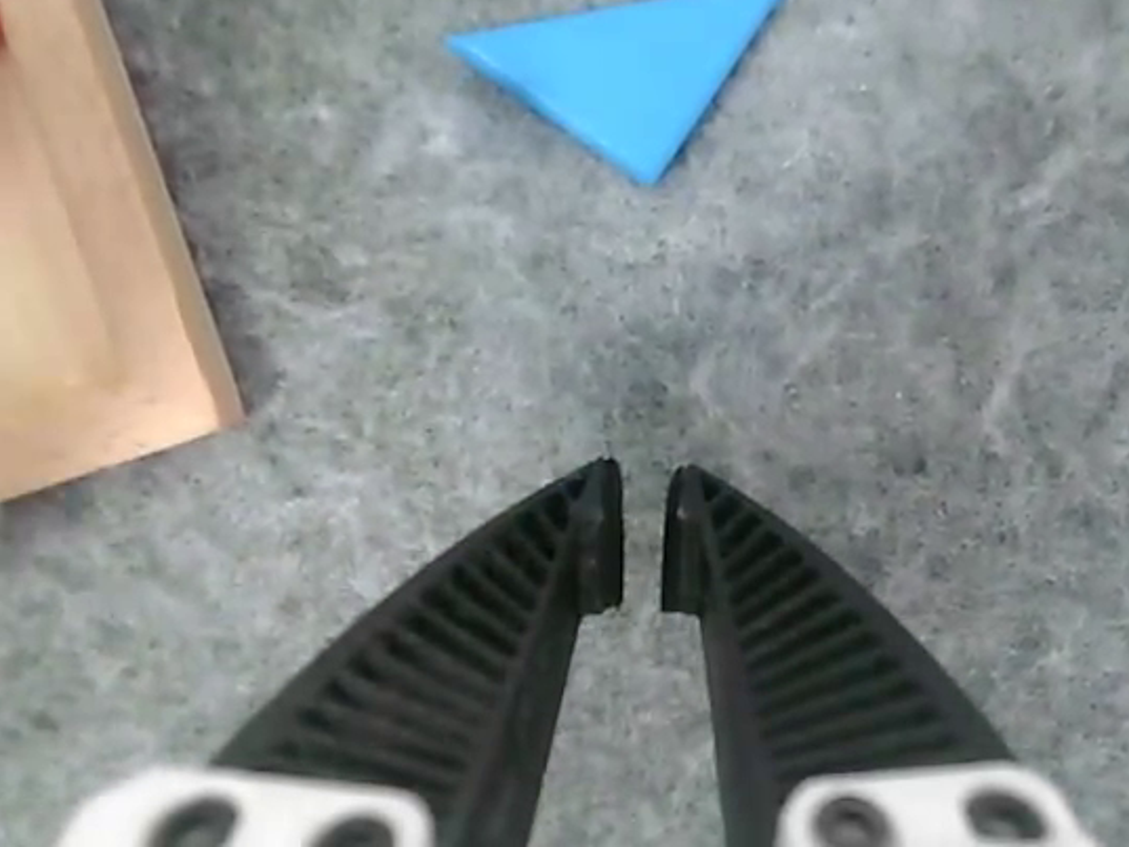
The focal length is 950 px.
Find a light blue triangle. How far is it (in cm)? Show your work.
Location: (627, 62)
Edge pixels: (616, 5), (650, 184)
Size in the image = √((650 - 616)² + (184 - 5)²) = 182 px
Real size ≈ 2.5 cm
Depth = focal length × real size / size in the image = 950 × 2.5 / 182 = 13.0 cm
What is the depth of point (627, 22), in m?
0.133
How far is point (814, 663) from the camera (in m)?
0.094
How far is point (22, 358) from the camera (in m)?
0.127
